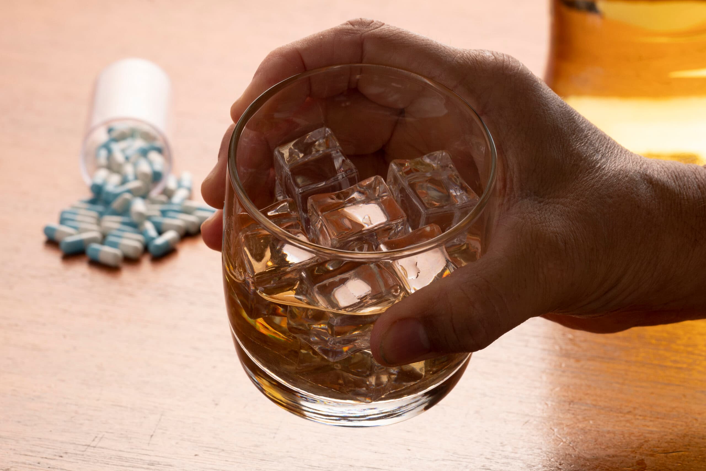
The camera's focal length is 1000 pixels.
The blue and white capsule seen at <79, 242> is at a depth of 44.3 centimetres.
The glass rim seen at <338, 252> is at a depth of 27.8 centimetres.
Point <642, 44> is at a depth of 52.4 centimetres.
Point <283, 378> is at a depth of 31.9 centimetres.
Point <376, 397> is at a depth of 31.6 centimetres.
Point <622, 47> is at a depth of 52.5 centimetres.
